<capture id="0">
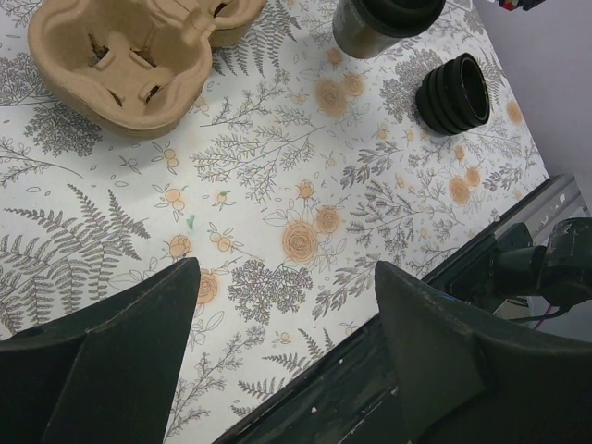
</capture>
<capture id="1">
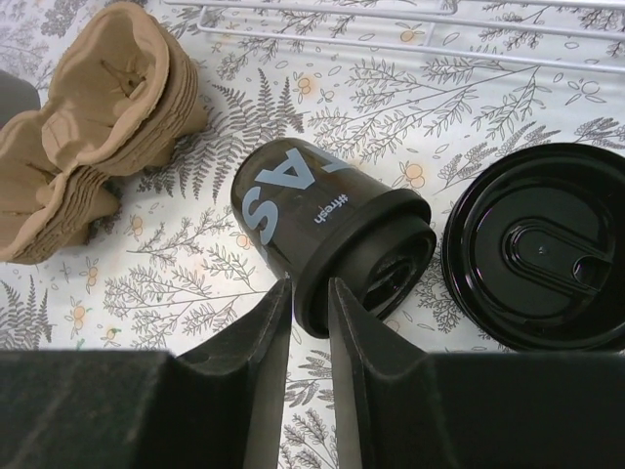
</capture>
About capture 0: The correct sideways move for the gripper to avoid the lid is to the left.
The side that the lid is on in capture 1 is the right.
